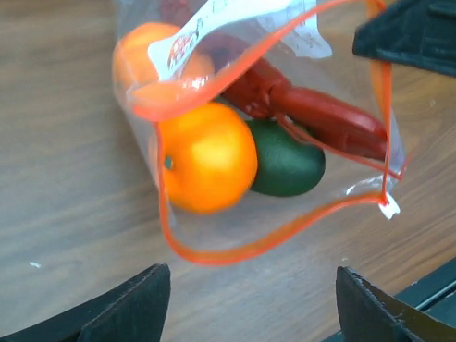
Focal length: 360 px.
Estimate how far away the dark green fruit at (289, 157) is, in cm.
26.2
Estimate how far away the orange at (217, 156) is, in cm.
22.5
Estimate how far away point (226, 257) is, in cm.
37.2
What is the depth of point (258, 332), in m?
0.377
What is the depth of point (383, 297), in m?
0.106
